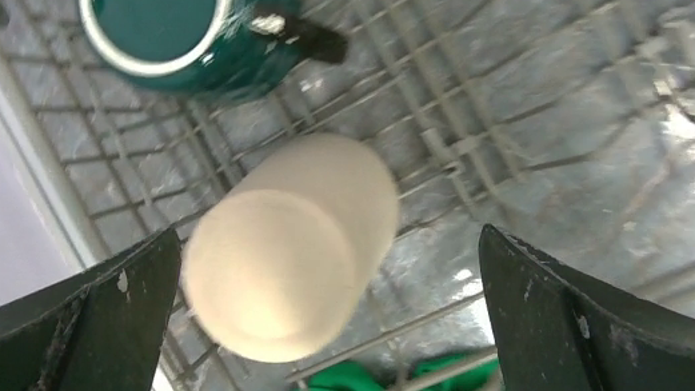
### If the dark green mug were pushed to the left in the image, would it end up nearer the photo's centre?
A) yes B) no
B

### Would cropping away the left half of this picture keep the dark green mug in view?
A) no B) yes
A

